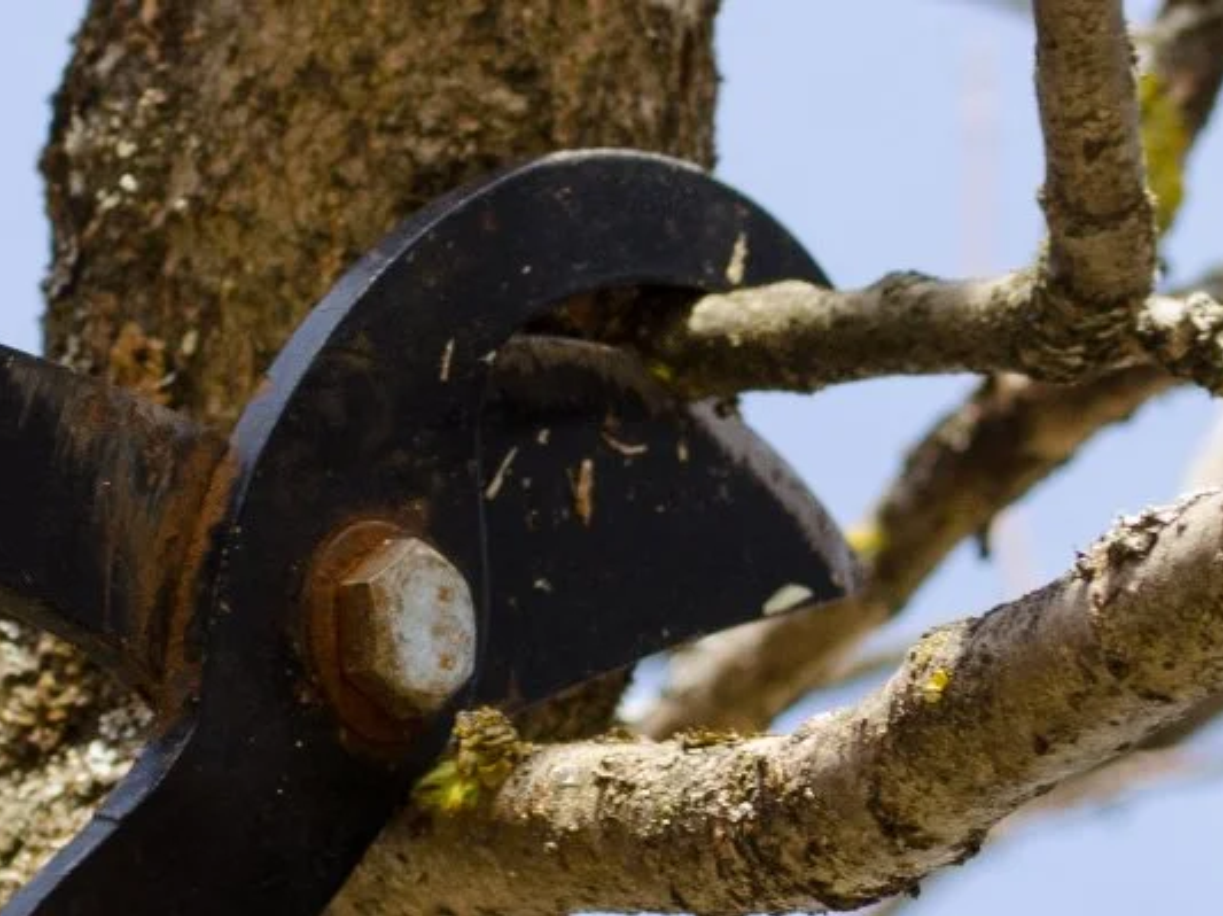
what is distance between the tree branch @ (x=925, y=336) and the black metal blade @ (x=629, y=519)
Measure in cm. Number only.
4.3
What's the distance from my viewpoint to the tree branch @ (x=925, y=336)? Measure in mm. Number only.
378
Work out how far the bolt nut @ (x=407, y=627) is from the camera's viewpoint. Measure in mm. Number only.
354
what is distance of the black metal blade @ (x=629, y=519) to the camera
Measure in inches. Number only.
15.6
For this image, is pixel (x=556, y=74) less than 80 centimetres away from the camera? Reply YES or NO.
YES.
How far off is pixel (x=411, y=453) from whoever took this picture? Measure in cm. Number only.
36.6
